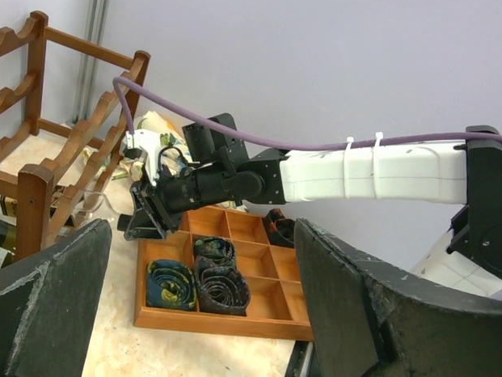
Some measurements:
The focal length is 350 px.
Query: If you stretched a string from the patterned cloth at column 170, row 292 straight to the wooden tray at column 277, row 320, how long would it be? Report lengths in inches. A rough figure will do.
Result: Approx. 7in.
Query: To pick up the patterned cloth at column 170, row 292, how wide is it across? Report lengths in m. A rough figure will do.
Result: Approx. 0.08m.
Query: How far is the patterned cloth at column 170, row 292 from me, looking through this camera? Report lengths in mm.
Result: Approx. 516mm.
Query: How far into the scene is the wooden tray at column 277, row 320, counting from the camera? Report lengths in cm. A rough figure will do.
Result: Approx. 57cm.
